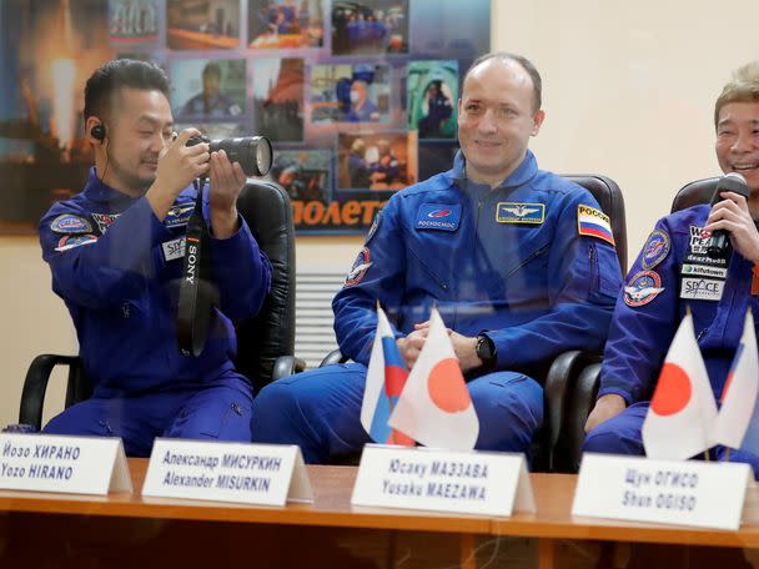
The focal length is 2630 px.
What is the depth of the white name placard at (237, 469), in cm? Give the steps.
Edge pixels: (147, 469), (309, 477)
True size ≈ 32.3 cm
Size in pixels = sqrt((309 - 147)^2 + (477 - 469)^2) = 162 px
Distance = focal length * true size / size in pixels = 2630 * 32.3 / 162 = 524.4 cm
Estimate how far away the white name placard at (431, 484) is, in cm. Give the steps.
Edge pixels: (355, 477), (531, 490)
True size ≈ 34.6 cm
Size in pixels = sqrt((531 - 355)^2 + (490 - 477)^2) = 176 px
Distance = focal length * true size / size in pixels = 2630 * 34.6 / 176 = 517.0 cm
